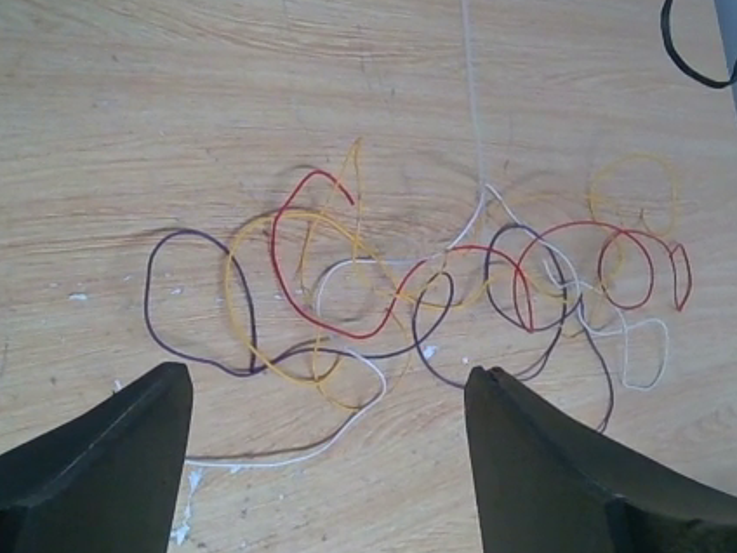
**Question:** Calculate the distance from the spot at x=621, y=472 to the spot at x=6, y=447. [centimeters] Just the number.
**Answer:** 29.7

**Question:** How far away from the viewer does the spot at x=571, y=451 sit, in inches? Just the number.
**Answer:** 3.7

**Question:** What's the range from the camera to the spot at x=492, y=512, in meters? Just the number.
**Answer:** 0.121

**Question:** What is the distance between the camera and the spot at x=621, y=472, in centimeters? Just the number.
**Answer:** 8.6

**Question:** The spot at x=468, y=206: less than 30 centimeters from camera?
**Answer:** No.

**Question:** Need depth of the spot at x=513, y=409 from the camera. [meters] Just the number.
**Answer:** 0.112

